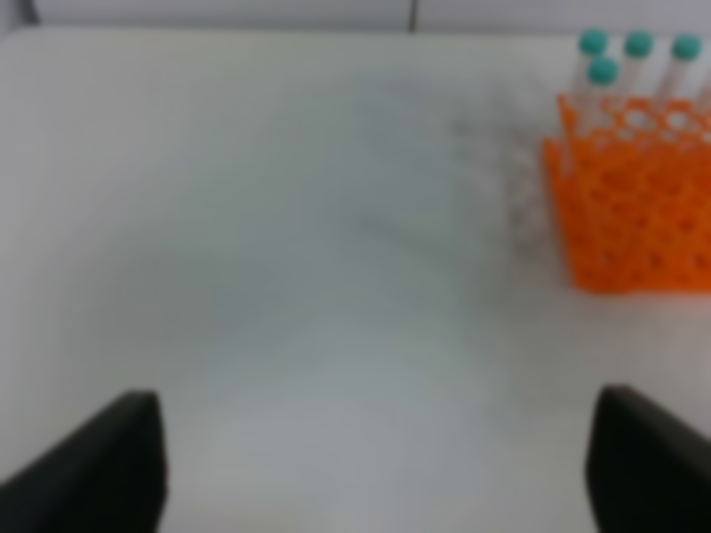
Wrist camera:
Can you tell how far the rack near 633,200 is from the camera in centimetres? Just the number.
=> 52
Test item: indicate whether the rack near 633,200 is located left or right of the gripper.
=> right
